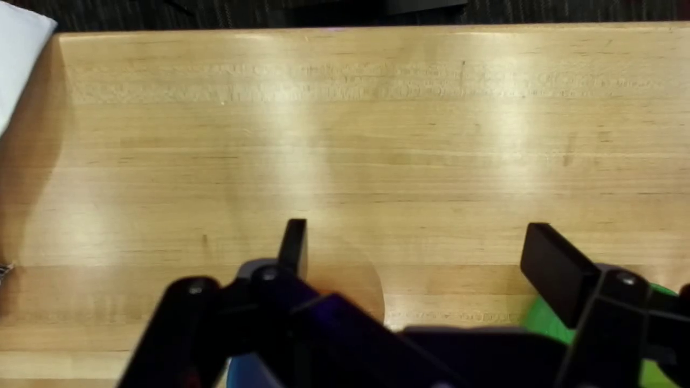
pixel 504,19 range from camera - 1.068 meters
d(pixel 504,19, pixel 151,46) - 1.030 meters
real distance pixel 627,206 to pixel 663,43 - 0.121 meters
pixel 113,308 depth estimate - 0.331 meters
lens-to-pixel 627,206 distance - 0.307 meters
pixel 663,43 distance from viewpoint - 0.285 meters
